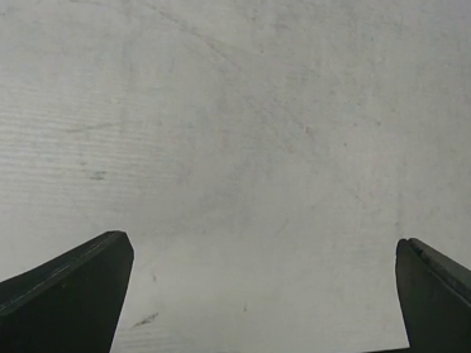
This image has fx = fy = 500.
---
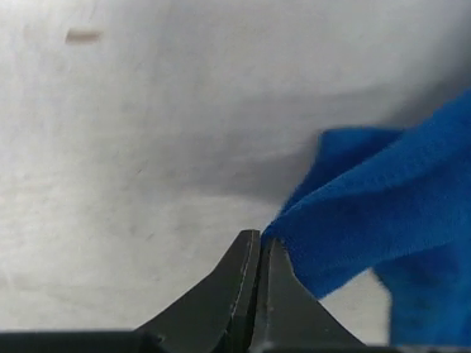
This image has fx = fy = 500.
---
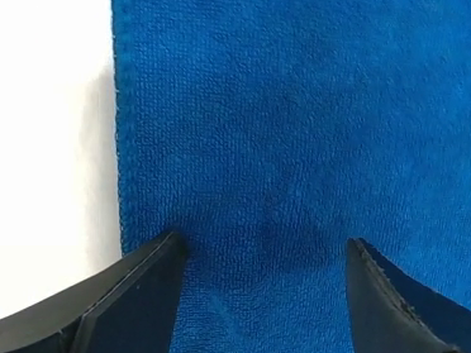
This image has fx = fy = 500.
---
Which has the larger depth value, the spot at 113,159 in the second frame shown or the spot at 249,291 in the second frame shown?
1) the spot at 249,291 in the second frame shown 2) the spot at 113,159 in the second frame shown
2
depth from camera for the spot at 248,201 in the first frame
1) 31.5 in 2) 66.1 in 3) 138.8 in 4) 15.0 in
4
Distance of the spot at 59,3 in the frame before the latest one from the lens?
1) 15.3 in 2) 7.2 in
2
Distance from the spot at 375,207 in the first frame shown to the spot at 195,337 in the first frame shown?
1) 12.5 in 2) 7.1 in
2
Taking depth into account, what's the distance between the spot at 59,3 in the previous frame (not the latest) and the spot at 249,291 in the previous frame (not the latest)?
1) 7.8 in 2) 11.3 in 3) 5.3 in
3
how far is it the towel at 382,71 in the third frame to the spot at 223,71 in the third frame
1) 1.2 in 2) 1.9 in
2
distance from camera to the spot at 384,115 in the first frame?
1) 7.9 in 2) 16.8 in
2
